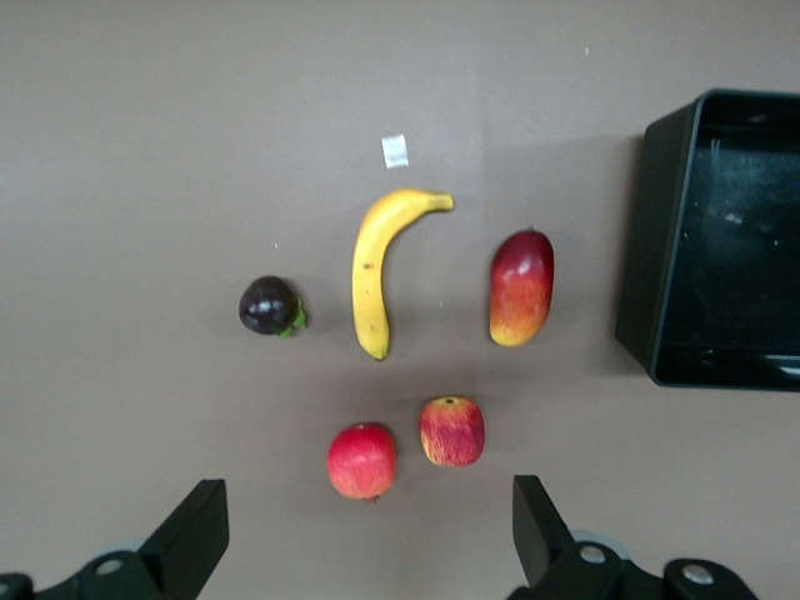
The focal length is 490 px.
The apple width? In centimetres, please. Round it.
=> about 7 cm
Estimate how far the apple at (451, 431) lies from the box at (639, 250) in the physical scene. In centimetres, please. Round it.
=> about 26 cm
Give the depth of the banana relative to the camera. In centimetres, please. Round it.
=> about 50 cm
